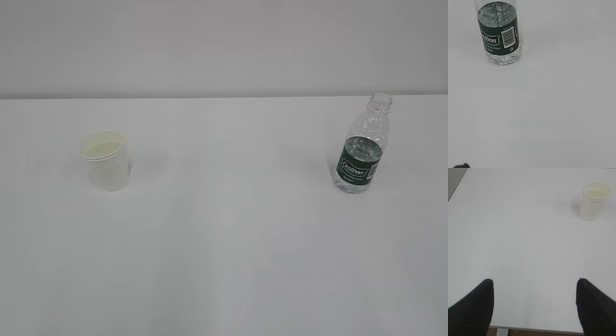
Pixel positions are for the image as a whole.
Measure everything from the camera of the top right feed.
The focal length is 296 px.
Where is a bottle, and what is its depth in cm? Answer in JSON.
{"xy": [497, 23], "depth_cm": 42.0}
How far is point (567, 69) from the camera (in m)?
0.471
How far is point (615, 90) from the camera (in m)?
0.443
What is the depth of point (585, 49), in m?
0.498
